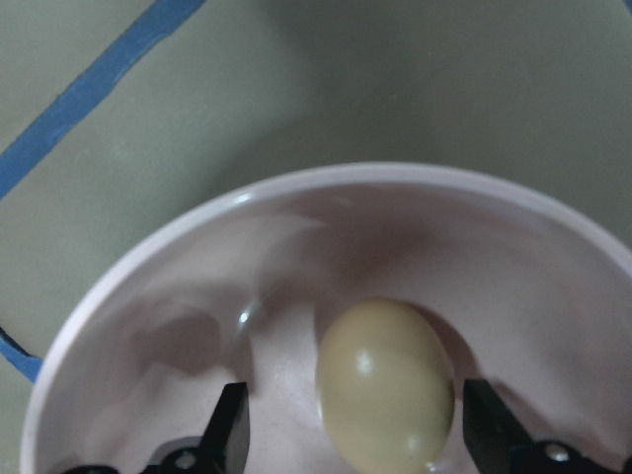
The scene depth at the surface at (221, 244) is 15cm.
A straight line from the surface at (119, 377) to the surface at (118, 348) would be 1cm long.
By my estimate, the surface at (119, 377) is 16cm from the camera.
